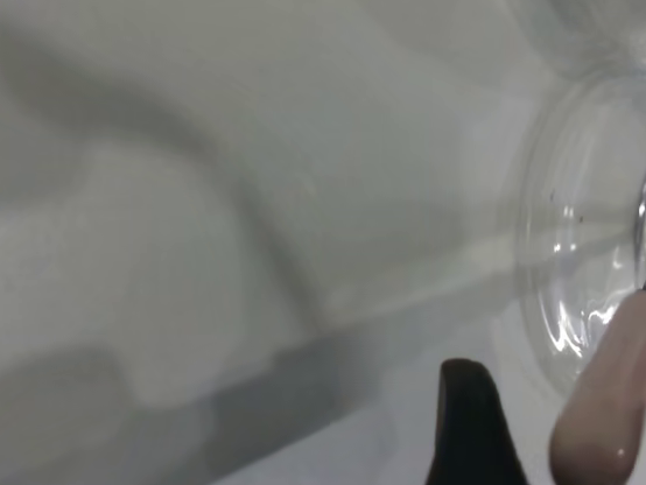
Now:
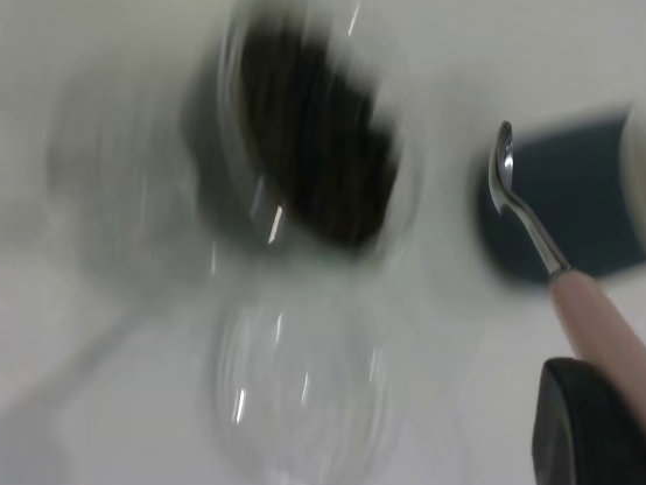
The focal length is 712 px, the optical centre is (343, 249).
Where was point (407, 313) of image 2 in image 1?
out of view
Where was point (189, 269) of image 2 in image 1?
[560, 9]
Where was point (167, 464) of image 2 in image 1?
[475, 270]
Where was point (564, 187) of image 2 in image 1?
out of view
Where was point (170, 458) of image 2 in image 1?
[479, 264]
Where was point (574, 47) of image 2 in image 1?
out of view
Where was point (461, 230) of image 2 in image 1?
out of view
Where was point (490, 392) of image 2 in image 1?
out of view
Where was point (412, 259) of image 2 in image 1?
out of view
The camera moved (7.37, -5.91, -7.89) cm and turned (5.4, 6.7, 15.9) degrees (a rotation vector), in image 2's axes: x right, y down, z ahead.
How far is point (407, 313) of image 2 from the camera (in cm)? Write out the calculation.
In image 1: out of view, so can't triangulate
Depth ≈ 35.2 cm
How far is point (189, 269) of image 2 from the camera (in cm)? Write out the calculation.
In image 1: (560, 9)
Lens distortion: small
With the camera's turn undone = (560, 9) rotated by (-5.4, -6.7, -15.9) degrees = (407, 49)
Parallax in y = 49 - 269 = -220 px
Pixels from centre = 49 - 249 = -200 px
Depth = (focal length × move down - pixels from centre × move ahead) / parallax = (712 × (-5.91) - (-200) × (-7.89)) / (-220) = (-4207.92 - 1578) / (-220) = -5785.92 / (-220) = 26.3 cm
